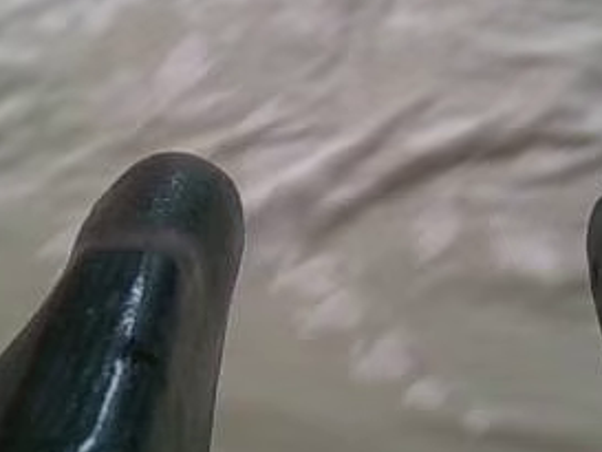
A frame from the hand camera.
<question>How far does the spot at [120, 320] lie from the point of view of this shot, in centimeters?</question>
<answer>About 6.8 centimeters from the camera.</answer>
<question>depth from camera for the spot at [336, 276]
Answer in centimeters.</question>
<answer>About 39.2 centimeters from the camera.</answer>
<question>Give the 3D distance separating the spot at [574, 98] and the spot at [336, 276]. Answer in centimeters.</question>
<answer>~16.6 centimeters</answer>
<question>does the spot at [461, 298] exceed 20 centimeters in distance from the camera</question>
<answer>Yes</answer>
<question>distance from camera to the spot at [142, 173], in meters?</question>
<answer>Approximately 0.100 meters.</answer>
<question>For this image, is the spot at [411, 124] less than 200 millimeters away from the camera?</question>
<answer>No</answer>
